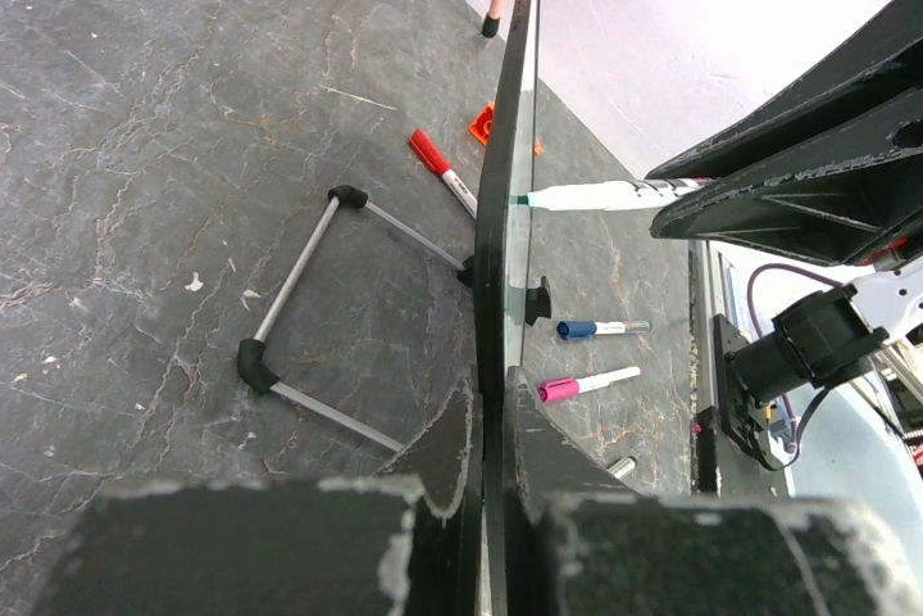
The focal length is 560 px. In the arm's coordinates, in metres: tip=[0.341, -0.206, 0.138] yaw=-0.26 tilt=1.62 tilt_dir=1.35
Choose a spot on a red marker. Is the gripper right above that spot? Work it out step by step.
Red marker: at (421, 141)
Spot straight below the gripper: (307, 531)
Offset right in the image ≈ 0.013 m
Offset up in the image ≈ 0.302 m
Image right, in the arm's axes = (cos(yaw), sin(yaw)) = (cos(-0.26), sin(-0.26)) = (0.966, -0.257)
Image up, in the arm's axes = (-sin(yaw), cos(yaw)) = (0.257, 0.966)
Move = offset right * image right + offset up * image up = 0.013 * (0.966, -0.257) + 0.302 * (0.257, 0.966) = (0.090, 0.288) m
Target = tip + move = (0.341, -0.206) + (0.090, 0.288) = (0.431, 0.082) m
Distance to move = sqrt(0.090^2 + 0.288^2) = 0.302 m
Lined up (within 0.02 m)? 0.302 >= 0.02, so no
